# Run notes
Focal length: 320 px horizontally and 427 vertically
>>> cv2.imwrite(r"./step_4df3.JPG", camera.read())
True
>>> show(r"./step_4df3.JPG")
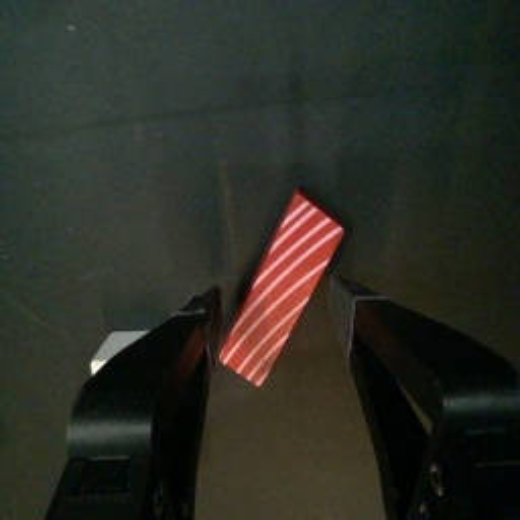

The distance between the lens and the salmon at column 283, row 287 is 13.8 centimeters.
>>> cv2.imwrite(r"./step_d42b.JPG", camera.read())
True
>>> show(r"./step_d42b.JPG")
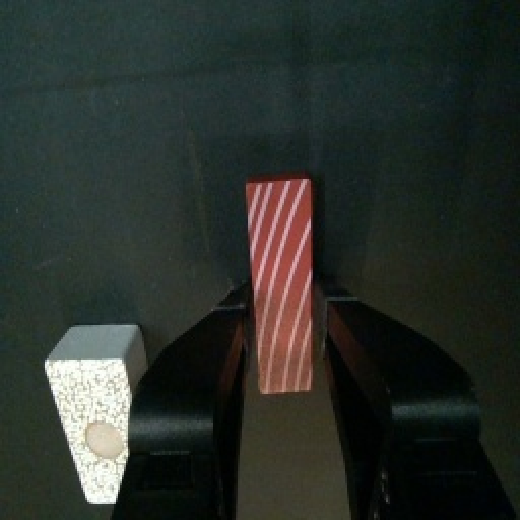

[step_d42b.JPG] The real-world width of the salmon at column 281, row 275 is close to 2.4 centimeters.
